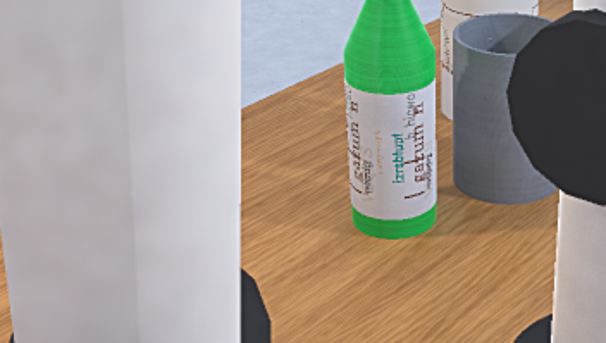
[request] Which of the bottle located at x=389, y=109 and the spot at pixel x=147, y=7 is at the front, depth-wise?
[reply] The spot at pixel x=147, y=7
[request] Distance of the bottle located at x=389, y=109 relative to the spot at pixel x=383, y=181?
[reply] 5.2 centimeters
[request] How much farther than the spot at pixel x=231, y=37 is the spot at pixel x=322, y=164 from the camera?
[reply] 53.2 centimeters
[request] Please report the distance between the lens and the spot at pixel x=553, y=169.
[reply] 46.8 centimeters
